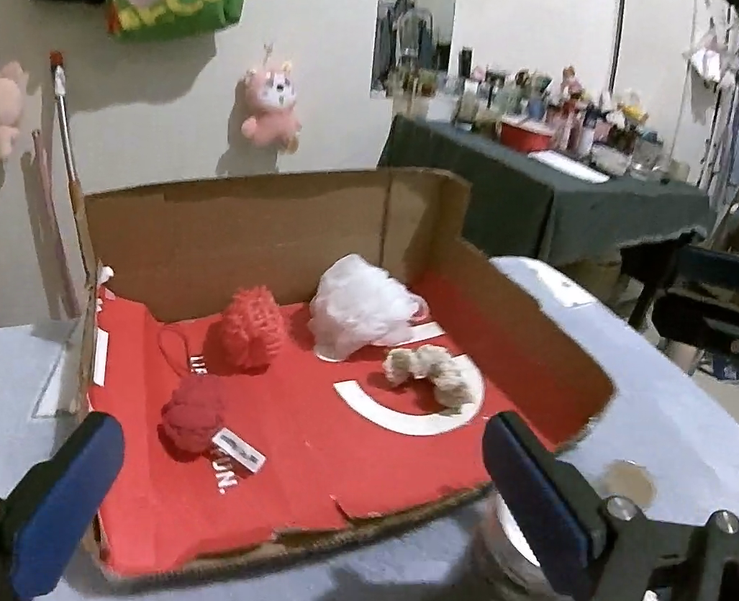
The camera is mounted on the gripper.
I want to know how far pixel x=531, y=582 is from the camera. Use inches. ~5.2 in
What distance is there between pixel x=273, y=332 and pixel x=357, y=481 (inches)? ~5.1 in
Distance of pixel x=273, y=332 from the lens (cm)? ~33.4 cm
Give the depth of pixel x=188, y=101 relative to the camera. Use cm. ~103.3 cm
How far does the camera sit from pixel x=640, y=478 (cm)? ~21.9 cm
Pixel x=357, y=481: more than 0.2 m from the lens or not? yes
